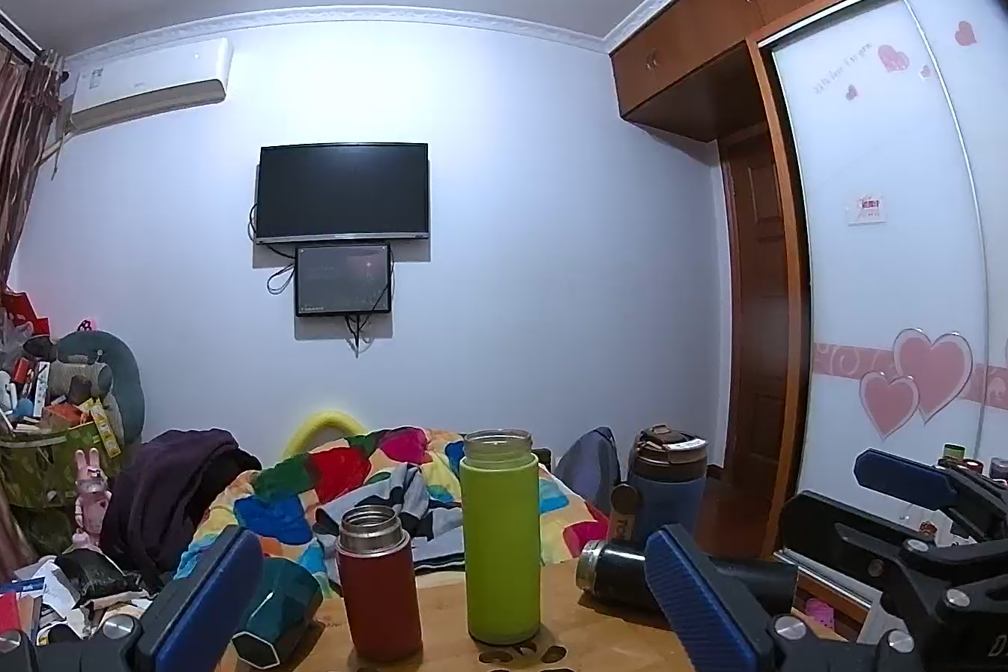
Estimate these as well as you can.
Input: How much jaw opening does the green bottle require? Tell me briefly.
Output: The green bottle: about 5.9 centimetres.
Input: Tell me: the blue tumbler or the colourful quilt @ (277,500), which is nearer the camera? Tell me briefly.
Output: The blue tumbler, by the look of it.
